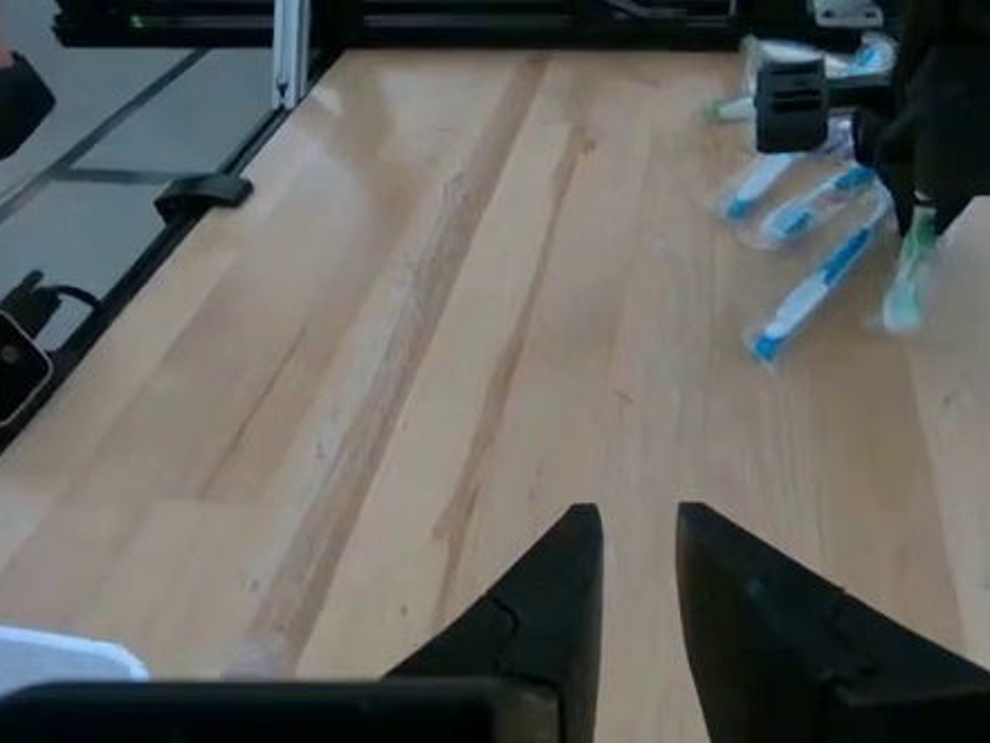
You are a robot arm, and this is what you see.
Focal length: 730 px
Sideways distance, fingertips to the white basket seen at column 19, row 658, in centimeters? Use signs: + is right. -15.1
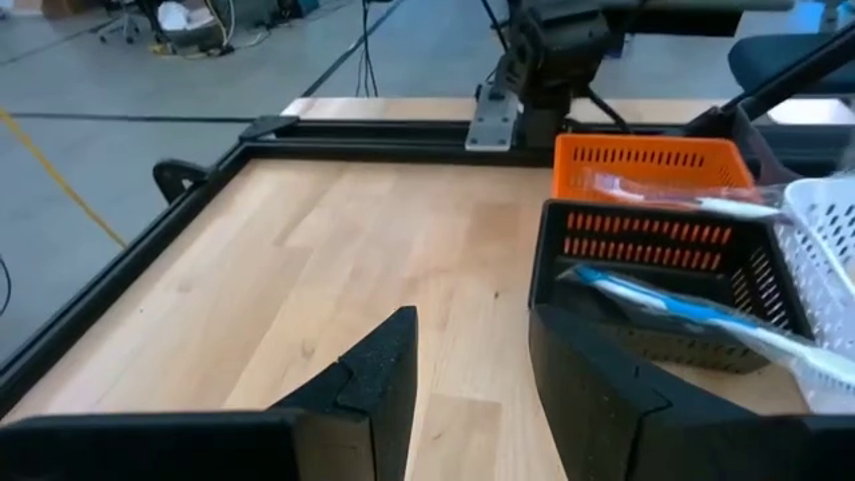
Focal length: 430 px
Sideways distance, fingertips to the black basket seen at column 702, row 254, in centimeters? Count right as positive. 19.4
